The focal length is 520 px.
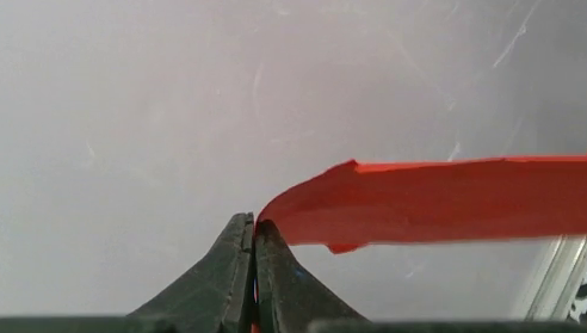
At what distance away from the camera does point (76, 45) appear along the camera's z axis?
0.294 meters

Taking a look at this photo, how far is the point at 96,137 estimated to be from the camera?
12.22 inches

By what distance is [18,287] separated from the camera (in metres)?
0.307

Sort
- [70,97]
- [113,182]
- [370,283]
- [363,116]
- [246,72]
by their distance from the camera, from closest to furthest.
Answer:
1. [70,97]
2. [113,182]
3. [246,72]
4. [363,116]
5. [370,283]

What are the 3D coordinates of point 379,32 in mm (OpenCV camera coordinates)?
(65, -101, 392)

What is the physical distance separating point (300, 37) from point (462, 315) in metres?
0.321

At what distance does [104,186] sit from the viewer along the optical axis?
12.55 inches

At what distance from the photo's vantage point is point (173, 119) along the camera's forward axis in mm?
331

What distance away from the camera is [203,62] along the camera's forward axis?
332mm

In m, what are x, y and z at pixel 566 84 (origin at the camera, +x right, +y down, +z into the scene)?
(0.260, -0.079, 0.507)

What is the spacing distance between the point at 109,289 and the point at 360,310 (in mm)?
215

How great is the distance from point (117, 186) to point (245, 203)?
0.300ft

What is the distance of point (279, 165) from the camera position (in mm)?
376

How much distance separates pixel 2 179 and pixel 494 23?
1.293 feet

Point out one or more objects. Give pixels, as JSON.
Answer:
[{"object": "folder", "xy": [529, 197]}]

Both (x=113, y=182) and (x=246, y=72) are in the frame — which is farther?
(x=246, y=72)

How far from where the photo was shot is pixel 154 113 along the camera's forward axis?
1.063 ft

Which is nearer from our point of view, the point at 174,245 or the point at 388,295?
the point at 174,245
